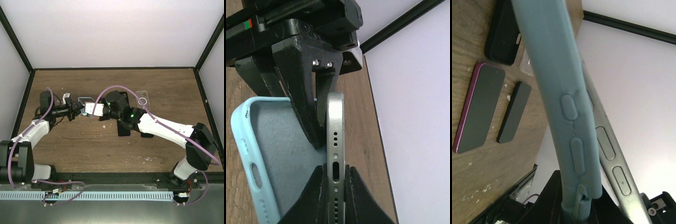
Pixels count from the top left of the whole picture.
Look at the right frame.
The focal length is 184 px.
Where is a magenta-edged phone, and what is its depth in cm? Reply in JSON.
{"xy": [479, 109], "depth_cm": 29.3}
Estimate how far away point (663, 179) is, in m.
0.791
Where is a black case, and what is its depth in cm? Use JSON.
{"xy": [505, 32], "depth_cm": 30.0}
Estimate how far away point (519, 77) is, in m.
0.409
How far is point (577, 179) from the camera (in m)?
0.059
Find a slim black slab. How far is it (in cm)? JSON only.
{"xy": [513, 112], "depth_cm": 41.9}
